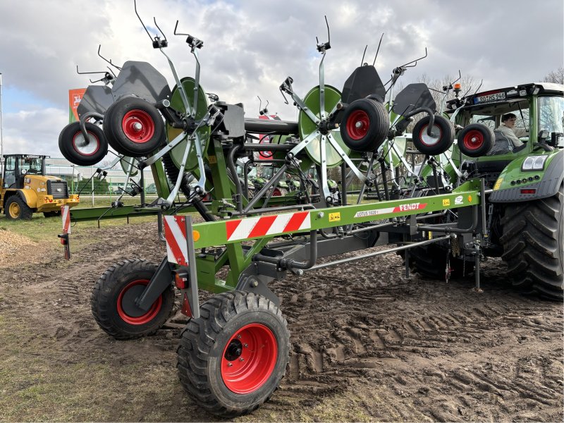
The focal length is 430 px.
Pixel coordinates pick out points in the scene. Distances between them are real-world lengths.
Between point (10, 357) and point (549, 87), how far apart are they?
647 cm

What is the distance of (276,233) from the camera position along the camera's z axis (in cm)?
304

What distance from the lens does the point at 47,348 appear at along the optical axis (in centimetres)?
396

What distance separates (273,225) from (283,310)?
2.07 m

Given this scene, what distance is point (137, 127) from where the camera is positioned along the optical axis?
3307 millimetres

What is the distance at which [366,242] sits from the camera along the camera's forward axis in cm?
459

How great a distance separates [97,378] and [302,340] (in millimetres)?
1750

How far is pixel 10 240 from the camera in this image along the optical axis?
9.37 m

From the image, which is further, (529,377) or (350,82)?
(350,82)

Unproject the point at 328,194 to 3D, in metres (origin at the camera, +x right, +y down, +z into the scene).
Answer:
(0.44, -0.16, 4.07)

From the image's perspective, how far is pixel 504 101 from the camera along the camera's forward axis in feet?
18.4

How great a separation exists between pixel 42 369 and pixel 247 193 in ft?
7.83

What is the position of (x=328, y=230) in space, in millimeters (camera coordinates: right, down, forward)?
(491, 203, 4480)

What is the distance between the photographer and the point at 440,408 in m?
2.76

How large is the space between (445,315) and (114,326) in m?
3.34

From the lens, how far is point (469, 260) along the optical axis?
209 inches

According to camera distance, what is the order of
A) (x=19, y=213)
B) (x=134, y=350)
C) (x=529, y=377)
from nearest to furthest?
1. (x=529, y=377)
2. (x=134, y=350)
3. (x=19, y=213)

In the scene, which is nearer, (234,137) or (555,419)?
(555,419)

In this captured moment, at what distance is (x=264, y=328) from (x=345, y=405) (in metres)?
0.74

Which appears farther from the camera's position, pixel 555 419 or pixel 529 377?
pixel 529 377

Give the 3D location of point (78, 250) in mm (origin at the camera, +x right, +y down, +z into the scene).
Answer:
(-4271, 822, 8992)

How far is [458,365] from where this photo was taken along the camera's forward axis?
3338mm

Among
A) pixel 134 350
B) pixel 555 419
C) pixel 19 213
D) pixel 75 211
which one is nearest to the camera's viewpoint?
pixel 555 419
